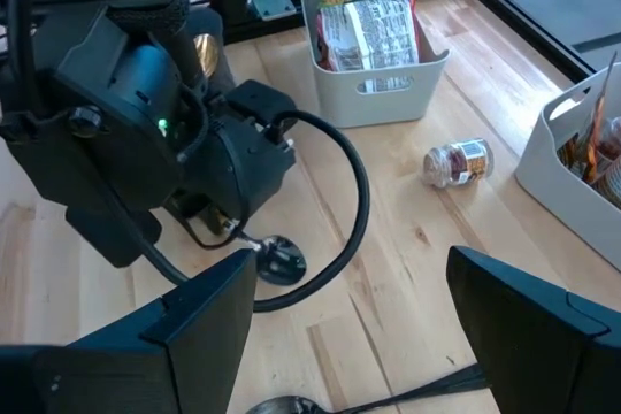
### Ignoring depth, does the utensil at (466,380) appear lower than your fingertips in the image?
yes

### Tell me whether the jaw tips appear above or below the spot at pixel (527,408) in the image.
above

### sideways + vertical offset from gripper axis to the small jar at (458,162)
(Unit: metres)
right by 0.114 metres, then down by 0.030 metres

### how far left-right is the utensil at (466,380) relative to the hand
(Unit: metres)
right by 0.095 metres

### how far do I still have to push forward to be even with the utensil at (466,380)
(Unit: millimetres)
118 millimetres

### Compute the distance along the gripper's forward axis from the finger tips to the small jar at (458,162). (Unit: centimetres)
24.5 centimetres

